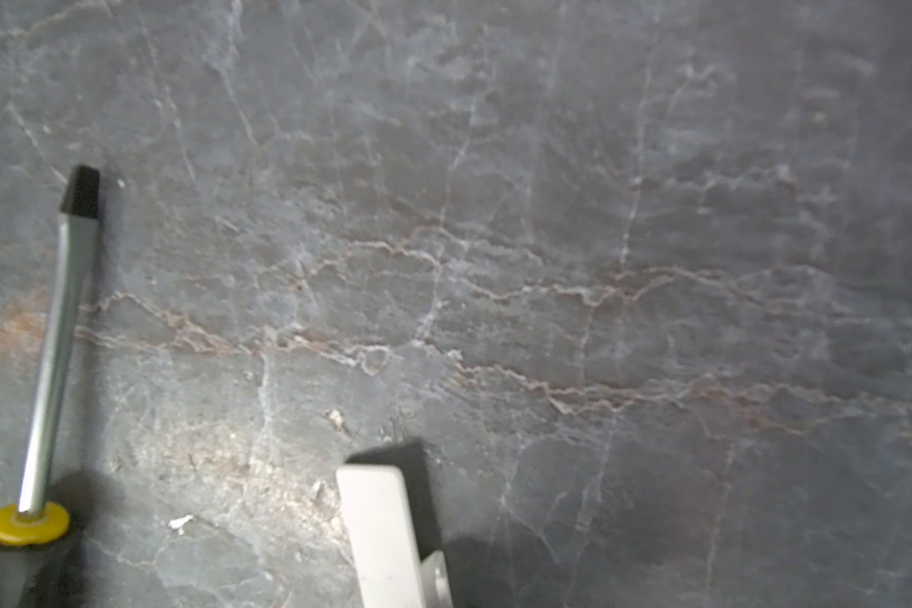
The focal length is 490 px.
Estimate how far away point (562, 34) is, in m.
0.081
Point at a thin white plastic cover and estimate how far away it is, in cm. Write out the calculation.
Position in the image: (404, 587)
Edge pixels: (360, 586), (445, 567)
Size in pixels = √((445 − 360)² + (586 − 567)²) = 87 px
True size ≈ 1.9 cm
Depth = focal length × true size ÷ size in pixels = 490 × 1.9 ÷ 87 = 10.7 cm
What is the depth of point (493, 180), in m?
0.087
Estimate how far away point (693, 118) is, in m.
0.080
